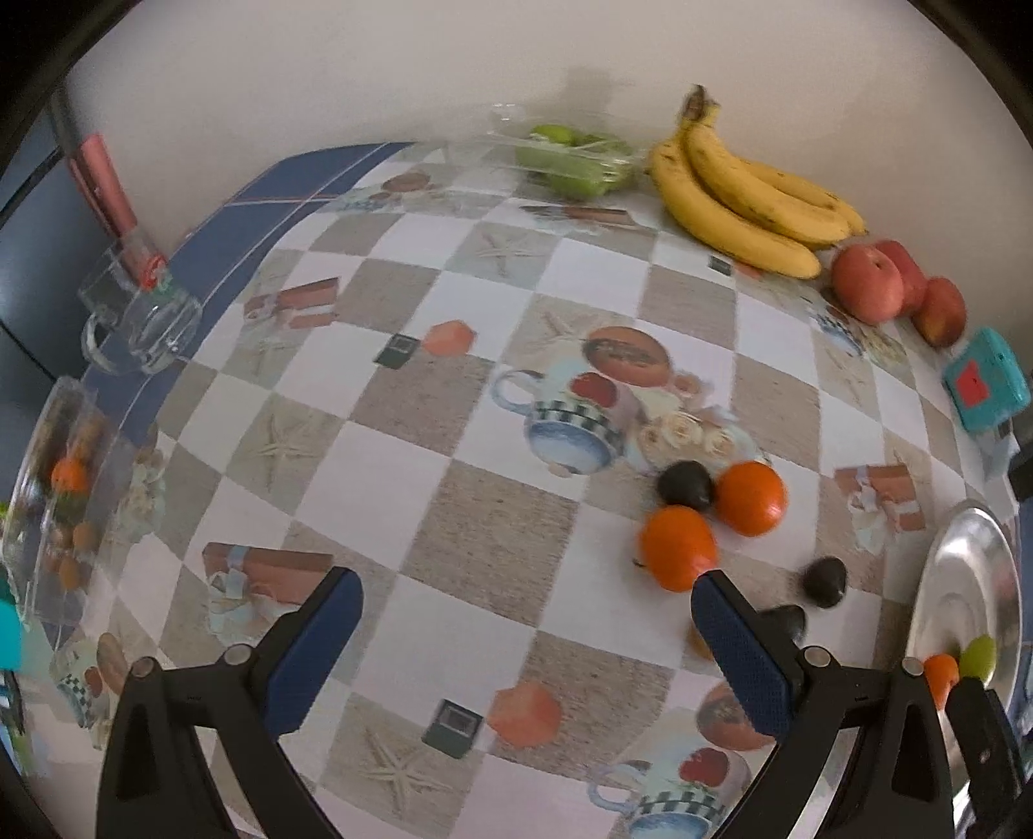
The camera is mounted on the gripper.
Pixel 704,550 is 30 millimetres above the table.
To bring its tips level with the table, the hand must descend 41 millimetres.
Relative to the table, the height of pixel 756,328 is 0 millimetres.
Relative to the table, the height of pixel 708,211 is 29 millimetres.
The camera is 174 millimetres above the table.
